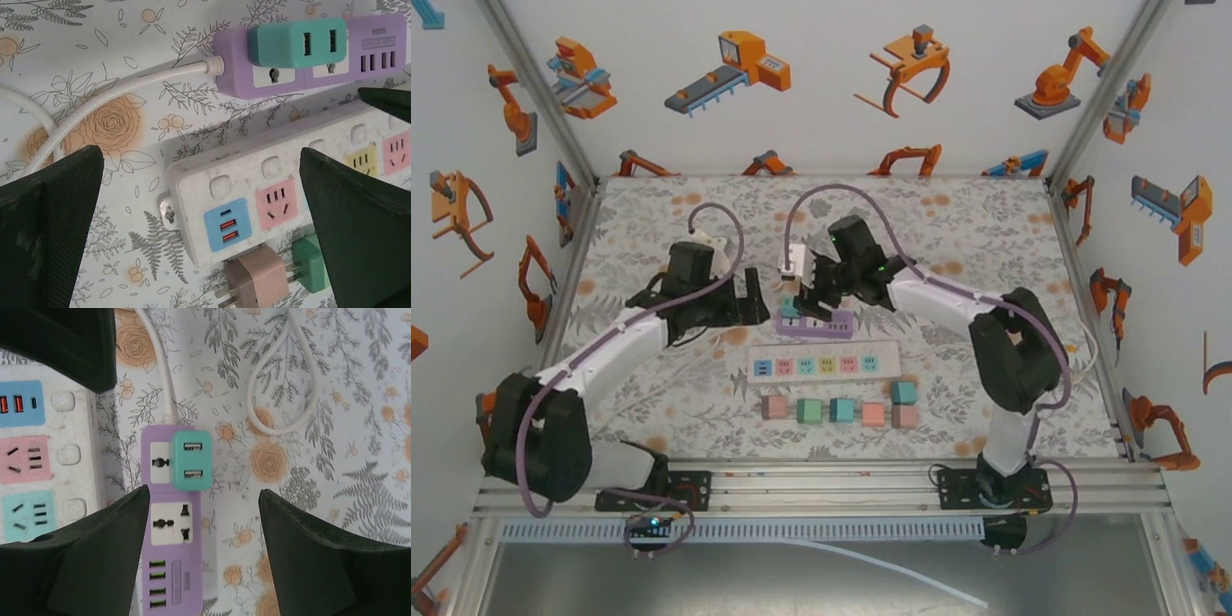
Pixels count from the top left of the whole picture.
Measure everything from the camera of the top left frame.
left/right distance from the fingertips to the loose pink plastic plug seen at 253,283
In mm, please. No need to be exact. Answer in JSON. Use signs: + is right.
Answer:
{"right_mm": 44}
